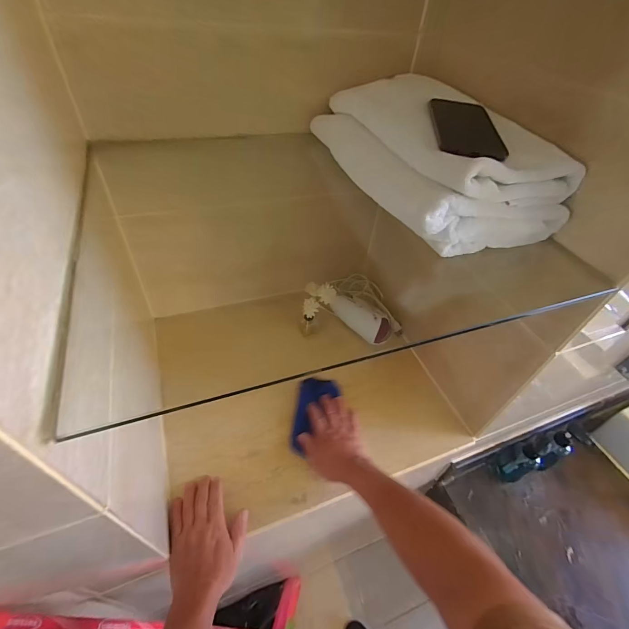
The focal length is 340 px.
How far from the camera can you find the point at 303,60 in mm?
566

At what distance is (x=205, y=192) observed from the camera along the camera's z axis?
2.430 ft

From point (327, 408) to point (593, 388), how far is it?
723 millimetres

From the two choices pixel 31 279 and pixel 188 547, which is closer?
pixel 31 279

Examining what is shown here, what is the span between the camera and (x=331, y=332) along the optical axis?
86.0cm

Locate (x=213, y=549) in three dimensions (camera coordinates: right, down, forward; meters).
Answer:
(-0.152, 0.353, 0.510)

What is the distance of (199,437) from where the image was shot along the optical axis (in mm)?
688

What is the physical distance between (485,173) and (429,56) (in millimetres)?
401

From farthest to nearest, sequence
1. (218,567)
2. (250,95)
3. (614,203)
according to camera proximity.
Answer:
1. (250,95)
2. (218,567)
3. (614,203)

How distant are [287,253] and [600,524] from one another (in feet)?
3.268

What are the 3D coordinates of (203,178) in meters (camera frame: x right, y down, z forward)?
(-0.238, -0.291, 0.727)

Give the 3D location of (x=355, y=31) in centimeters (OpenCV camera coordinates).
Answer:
(6.9, -47.5, 57.1)

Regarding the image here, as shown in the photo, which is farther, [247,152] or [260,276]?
[260,276]

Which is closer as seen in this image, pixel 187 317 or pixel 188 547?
pixel 188 547

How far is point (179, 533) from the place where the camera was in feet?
1.741

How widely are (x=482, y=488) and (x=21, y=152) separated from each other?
103.7cm

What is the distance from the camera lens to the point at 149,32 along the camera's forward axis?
496 mm

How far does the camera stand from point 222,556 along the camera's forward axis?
20.06 inches

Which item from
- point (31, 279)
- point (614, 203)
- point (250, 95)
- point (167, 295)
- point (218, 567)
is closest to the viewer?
point (31, 279)

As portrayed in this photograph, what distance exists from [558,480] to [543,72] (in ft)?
3.051

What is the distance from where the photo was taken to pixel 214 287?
82.3 centimetres

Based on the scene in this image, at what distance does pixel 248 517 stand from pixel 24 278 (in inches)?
19.54

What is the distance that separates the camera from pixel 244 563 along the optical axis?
1153mm
